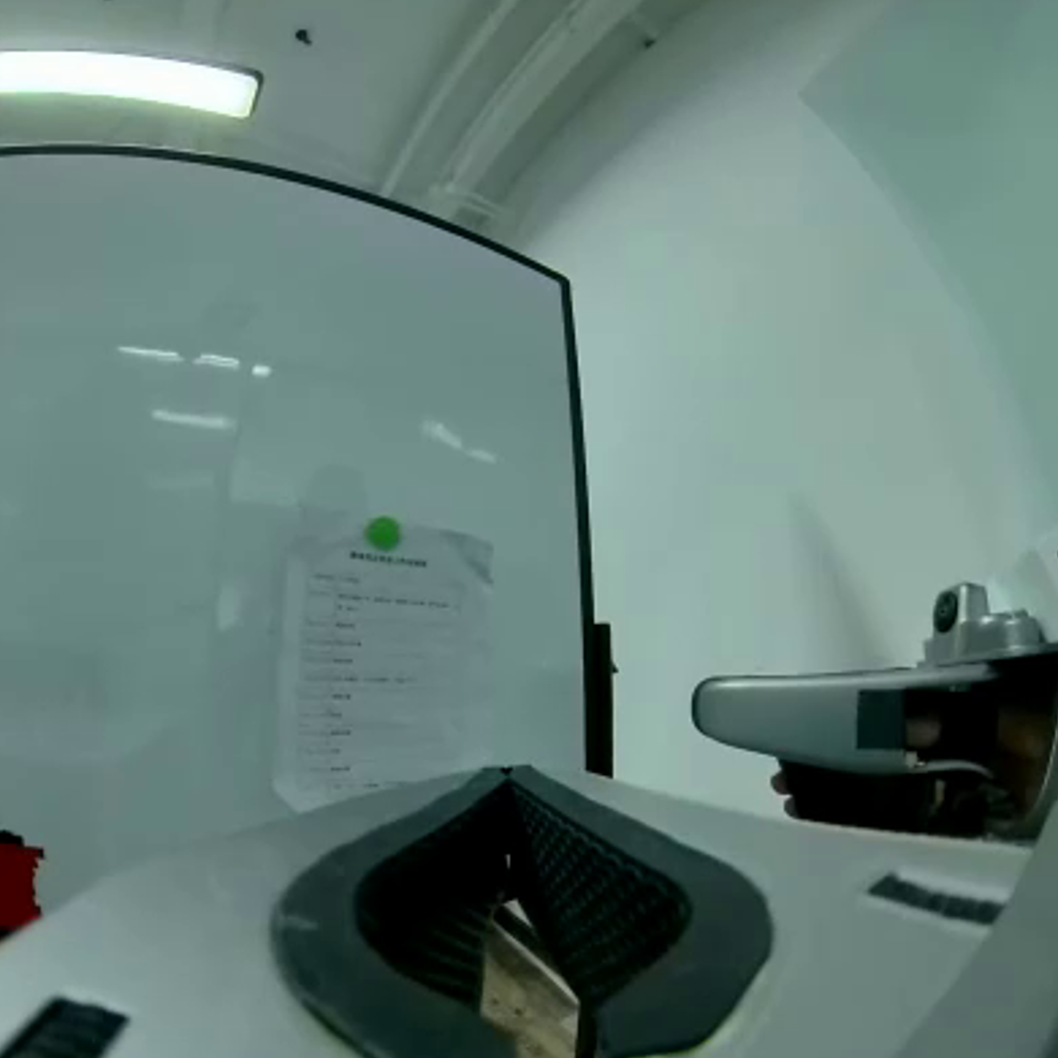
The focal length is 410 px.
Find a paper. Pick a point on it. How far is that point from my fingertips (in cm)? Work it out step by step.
Where the fingertips would meet: at (523, 757), depth ≈ 11.0 cm
Paper: at (381, 663), depth ≈ 38.1 cm
Forward = object depth − fingertip depth = 38.1 − 11.0 = 27.1 cm
Right of the fingertips ≈ -11.8 cm
Down from the fingertips ≈ 3.7 cm
Distance = √(forward² + right² + down²) = √(27.1² + (-11.8)² + 3.7²) = 29.8 cm
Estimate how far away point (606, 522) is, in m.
1.081
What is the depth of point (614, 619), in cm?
101.9
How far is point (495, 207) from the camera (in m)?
1.850
